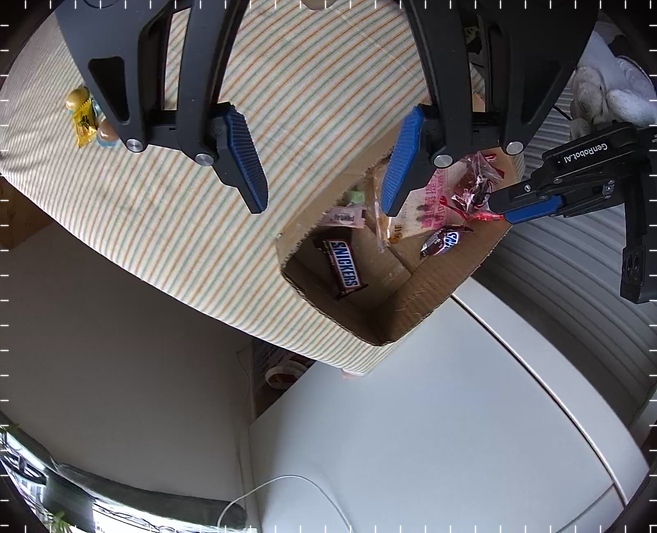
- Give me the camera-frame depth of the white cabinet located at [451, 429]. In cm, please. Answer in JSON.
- {"estimate_cm": 24.7}
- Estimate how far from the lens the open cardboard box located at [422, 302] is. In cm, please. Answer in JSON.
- {"estimate_cm": 28.4}
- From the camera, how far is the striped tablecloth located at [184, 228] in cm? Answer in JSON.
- {"estimate_cm": 22.2}
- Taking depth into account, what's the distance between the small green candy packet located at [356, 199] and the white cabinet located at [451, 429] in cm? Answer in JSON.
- {"estimate_cm": 29.9}
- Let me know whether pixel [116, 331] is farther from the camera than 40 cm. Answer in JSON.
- {"estimate": true}
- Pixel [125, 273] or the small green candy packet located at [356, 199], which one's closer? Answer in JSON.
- {"estimate": "small green candy packet located at [356, 199]"}
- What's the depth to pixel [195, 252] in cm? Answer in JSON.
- {"estimate_cm": 23.6}
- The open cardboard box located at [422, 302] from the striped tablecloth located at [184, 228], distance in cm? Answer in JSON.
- {"estimate_cm": 27.5}
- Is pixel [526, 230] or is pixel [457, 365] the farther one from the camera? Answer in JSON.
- {"estimate": "pixel [526, 230]"}
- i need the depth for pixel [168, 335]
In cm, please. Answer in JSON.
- {"estimate_cm": 66.1}
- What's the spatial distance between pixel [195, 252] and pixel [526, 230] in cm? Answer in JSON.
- {"estimate_cm": 58.8}
